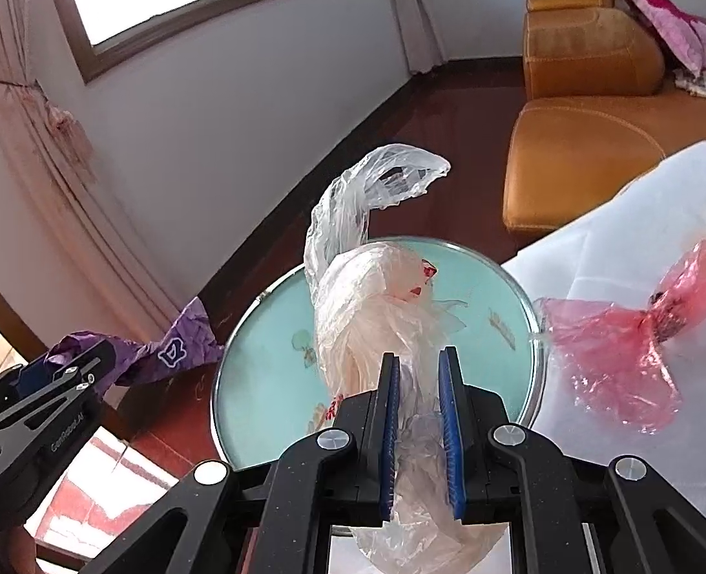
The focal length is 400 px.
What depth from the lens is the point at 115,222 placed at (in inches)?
32.92

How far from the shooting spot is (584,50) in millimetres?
811

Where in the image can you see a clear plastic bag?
[380, 304]

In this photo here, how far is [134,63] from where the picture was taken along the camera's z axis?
87.9cm

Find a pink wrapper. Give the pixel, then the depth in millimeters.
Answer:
(619,348), 149 millimeters

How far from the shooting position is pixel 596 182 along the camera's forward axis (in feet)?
2.181

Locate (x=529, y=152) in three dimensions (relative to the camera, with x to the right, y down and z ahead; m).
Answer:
(0.375, -0.290, 0.766)

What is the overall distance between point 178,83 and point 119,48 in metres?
0.245

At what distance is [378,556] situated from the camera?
10.4cm

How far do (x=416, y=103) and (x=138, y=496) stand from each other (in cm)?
238.0

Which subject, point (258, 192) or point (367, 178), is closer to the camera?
point (367, 178)

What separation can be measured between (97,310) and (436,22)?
2418mm

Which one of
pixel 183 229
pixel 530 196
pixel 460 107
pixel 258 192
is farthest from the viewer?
pixel 460 107

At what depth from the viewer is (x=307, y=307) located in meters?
0.334

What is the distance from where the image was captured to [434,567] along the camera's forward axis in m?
0.097

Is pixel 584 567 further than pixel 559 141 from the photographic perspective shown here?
No

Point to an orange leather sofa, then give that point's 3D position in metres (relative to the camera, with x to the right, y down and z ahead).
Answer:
(593, 96), at (0.631, -0.512, 0.839)

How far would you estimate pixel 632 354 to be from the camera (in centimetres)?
14.4

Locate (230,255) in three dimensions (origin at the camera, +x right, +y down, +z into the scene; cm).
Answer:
(-42.9, -10.6, 134.0)

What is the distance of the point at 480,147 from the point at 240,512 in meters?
1.781
